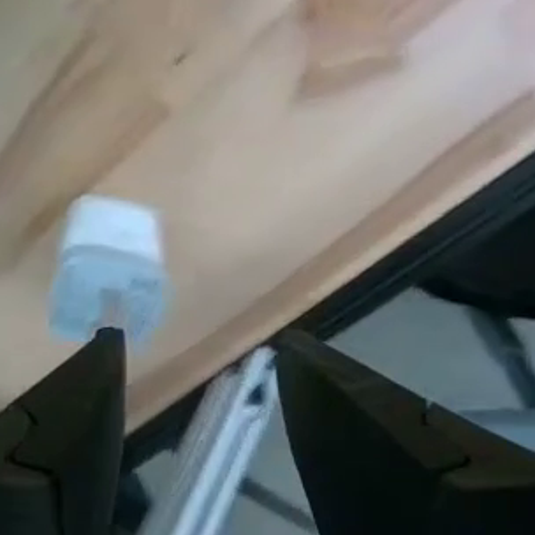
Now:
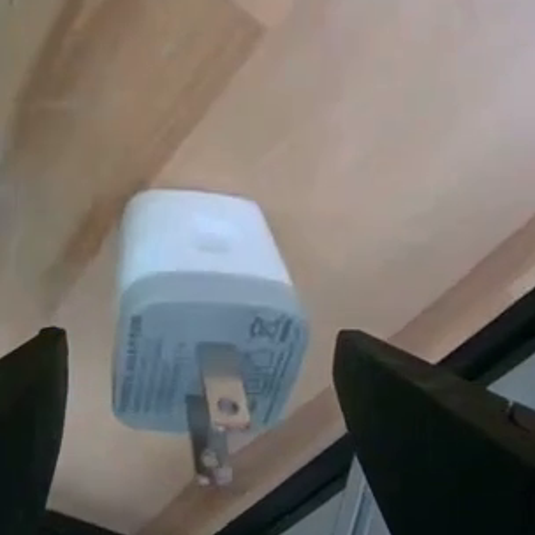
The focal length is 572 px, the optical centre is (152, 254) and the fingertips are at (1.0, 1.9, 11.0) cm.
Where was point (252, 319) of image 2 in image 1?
[133, 277]
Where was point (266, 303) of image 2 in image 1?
[147, 272]
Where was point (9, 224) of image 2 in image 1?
out of view
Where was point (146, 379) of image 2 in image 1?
[71, 305]
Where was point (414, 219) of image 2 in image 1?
[250, 239]
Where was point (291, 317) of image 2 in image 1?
[157, 280]
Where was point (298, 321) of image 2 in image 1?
[160, 283]
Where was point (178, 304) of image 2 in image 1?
[97, 263]
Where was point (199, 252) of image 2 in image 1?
[113, 236]
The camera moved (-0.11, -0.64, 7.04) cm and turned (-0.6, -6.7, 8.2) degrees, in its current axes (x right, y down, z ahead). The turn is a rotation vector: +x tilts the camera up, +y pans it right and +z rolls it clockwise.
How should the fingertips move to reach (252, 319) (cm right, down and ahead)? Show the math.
Match in image 1: (133, 277)
Lens distortion: small
Corrected for the turn = (133, 277) rotated by (0.6, 6.7, -8.2) degrees = (203, 269)
Shift in y = 269 - 319 = -50 px
Pixels from centre = 269 - 254 = 15 px
Depth = (focal length * move down - pixels from centre * move ahead) / shift = (572 * (-0.64) - 15 * 7.04) / (-50) = (-366.08 - 105.6) / (-50) = -471.68 / (-50) = 9.4 cm
Right of the camera = (x - centre x) * depth / focal length = (252 - 152) * 9.4 / 572 = 1.6 cm
Down from the camera = (y - centre y) * depth / focal length = (319 - 254) * 9.4 / 572 = 1.1 cm
Offset = (right, down, depth) - fingertips = (1.6, 1.1, 9.4) - (1.0, 1.9, 11.0) = (0.6, -0.8, -1.6) cm
Is that point where the fingertips would close? maybe
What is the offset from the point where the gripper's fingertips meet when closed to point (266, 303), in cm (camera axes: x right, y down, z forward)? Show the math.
Match in image 1: (147, 272)
Lens distortion: small
Corrected for the turn = (147, 272) rotated by (0.6, 6.7, -8.2) degrees = (216, 262)
Shift in x = 216 - 266 = -50 px
Pixels from centre = 216 - 152 = 64 px
Depth = (focal length * move right - pixels from centre * move ahead) / shift = (572 * (-0.11) - 64 * 7.04) / (-50) = (-62.92 - 450.56) / (-50) = -513.48 / (-50) = 10.3 cm
Right of the camera = (x - centre x) * depth / focal length = (266 - 152) * 10.3 / 572 = 2.1 cm
Down from the camera = (y - centre y) * depth / focal length = (303 - 254) * 10.3 / 572 = 0.9 cm
Offset = (right, down, depth) - fingertips = (2.1, 0.9, 10.3) - (1.0, 1.9, 11.0) = (1.1, -1.0, -0.7) cm
Is that point where the fingertips would close? maybe
